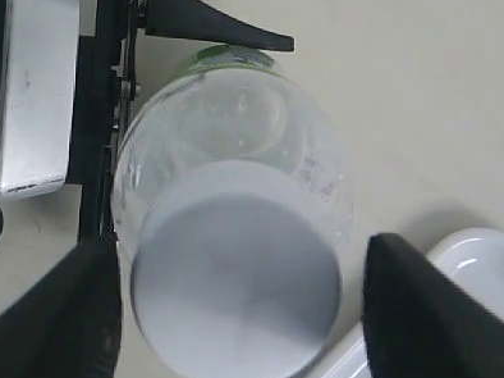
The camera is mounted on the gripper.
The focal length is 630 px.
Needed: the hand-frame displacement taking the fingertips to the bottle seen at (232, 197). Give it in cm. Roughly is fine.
Left 0 centimeters, then up 2 centimeters, then back 0 centimeters.
